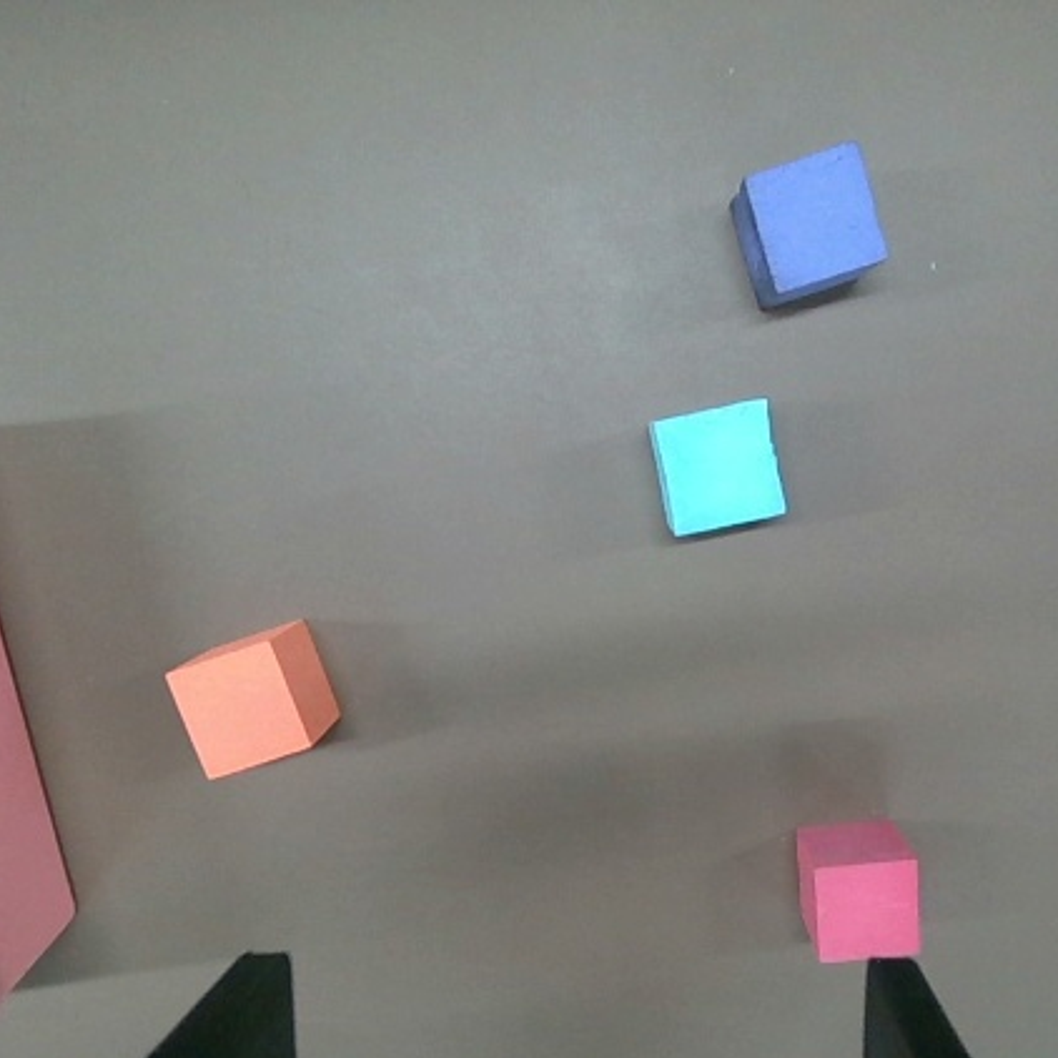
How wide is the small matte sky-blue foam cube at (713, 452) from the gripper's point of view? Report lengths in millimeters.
61 millimeters

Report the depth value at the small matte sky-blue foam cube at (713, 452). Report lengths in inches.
19.6 inches

